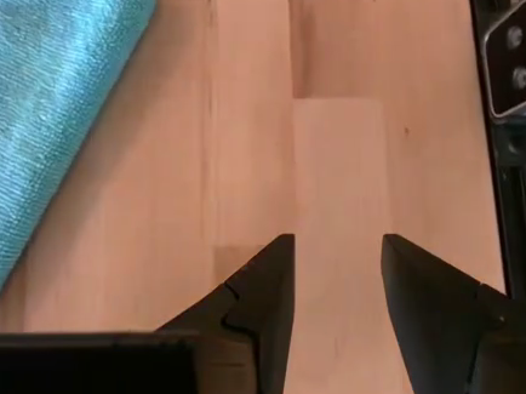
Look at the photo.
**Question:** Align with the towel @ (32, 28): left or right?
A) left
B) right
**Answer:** A

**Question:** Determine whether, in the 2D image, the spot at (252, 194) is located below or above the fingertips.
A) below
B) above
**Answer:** B

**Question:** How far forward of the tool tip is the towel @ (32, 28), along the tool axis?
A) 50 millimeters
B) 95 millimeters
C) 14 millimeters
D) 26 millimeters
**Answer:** B

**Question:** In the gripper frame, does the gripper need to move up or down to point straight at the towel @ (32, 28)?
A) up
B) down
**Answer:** A

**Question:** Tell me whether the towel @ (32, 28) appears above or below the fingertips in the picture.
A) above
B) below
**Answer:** A

